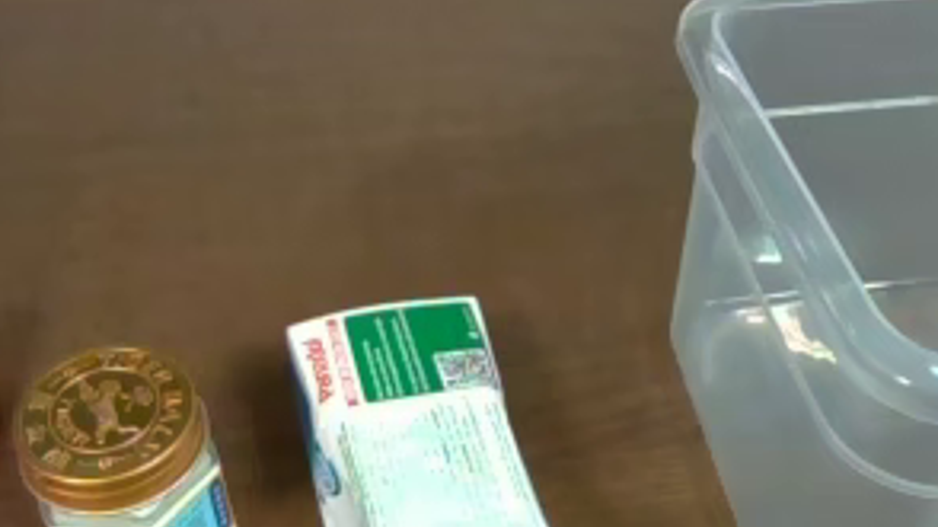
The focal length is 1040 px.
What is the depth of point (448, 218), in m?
0.345
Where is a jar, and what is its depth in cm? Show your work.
Location: (119, 464)
Opposite edges: (44, 513), (208, 436)
Span in the image = √((208 − 44)² + (513 − 436)²) = 181 px
Actual span ≈ 3.8 cm
Distance from the camera = focal length × actual span / span in the image = 1040 × 3.8 / 181 = 21.8 cm
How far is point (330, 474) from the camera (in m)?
0.246
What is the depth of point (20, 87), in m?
0.398
